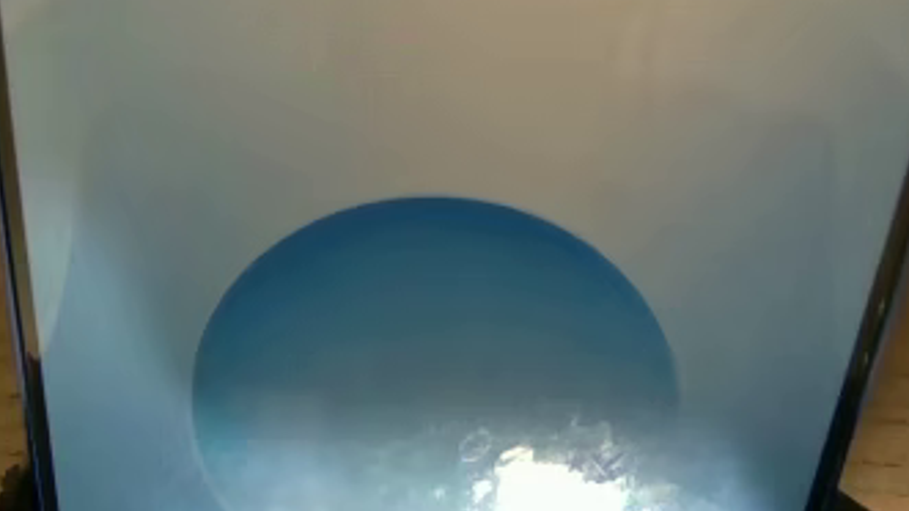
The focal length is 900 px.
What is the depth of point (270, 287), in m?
0.076
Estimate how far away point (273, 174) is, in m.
0.072
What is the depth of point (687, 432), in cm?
8.1
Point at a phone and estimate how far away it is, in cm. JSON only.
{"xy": [468, 92], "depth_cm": 6.9}
